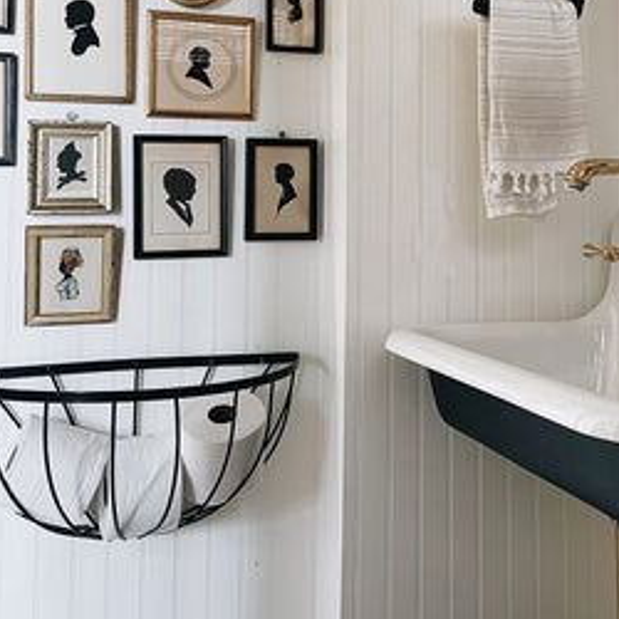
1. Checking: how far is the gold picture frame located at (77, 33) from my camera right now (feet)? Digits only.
5.3
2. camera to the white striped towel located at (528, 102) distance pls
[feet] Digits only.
5.3
